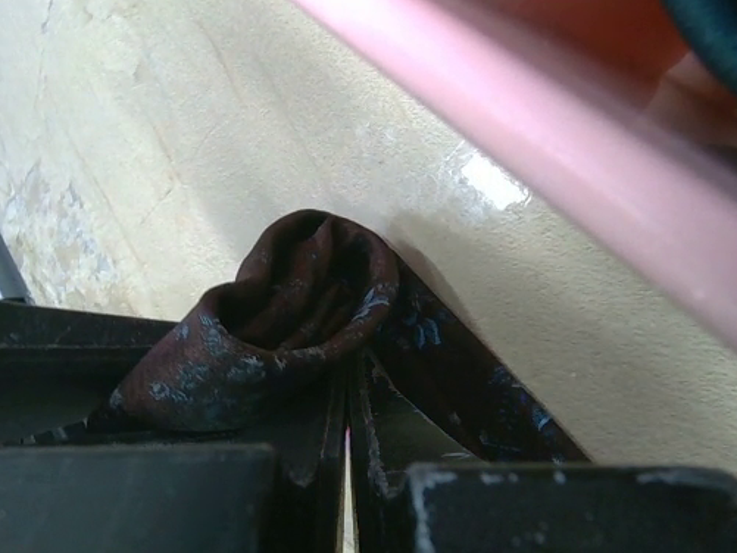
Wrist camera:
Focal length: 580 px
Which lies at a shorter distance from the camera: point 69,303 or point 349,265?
point 349,265
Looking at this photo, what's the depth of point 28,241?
0.304 metres
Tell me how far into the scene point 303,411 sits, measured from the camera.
0.096 metres
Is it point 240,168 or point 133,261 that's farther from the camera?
point 133,261
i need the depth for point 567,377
0.121 metres
